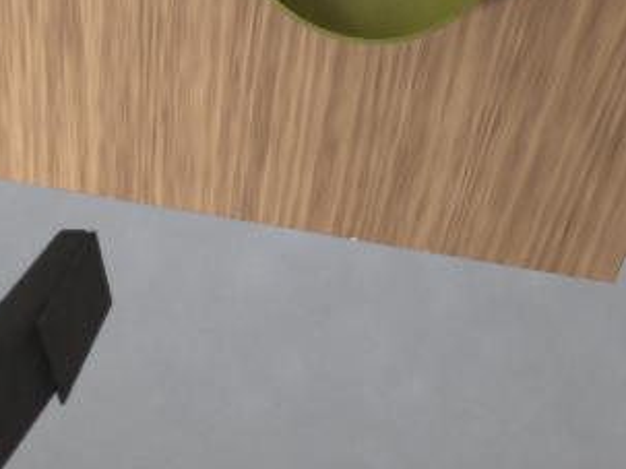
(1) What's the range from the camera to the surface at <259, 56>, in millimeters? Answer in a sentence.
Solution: The distance from the camera to the surface at <259, 56> is 418 mm.
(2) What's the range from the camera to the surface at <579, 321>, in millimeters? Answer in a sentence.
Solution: The distance from the camera to the surface at <579, 321> is 1380 mm.
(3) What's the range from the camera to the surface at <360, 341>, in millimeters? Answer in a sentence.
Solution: The distance from the camera to the surface at <360, 341> is 1445 mm.
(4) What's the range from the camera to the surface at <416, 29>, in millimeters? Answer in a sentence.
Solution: The distance from the camera to the surface at <416, 29> is 368 mm.
